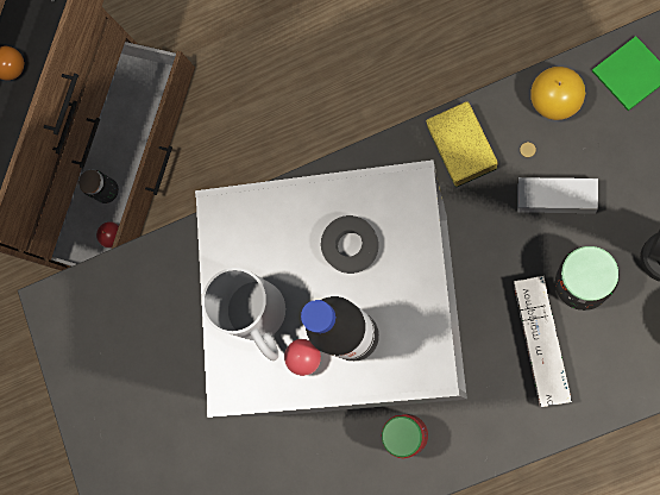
**Estimate how far from the lens the tile at pixel (632, 73) is. Reply in plain English.**
In this image, the depth of the tile at pixel (632, 73) is roughly 138 cm.

**Is the spot at (429, 406) at a shallower depth than the ball at pixel (302, 357)? Answer yes or no.**
no

**How far from the tile at pixel (632, 73) is the spot at (335, 17)? Reply in plain English.**
A string stretched from the spot at (335, 17) to the tile at pixel (632, 73) would measure 122 cm.

**What's the camera depth reading for the spot at (584, 186)? Reply in plain English.**
The image puts the spot at (584, 186) at a depth of 134 cm.

**camera to the spot at (569, 268) distance pls
Reply in plain English.**
The depth of the spot at (569, 268) is 125 cm.

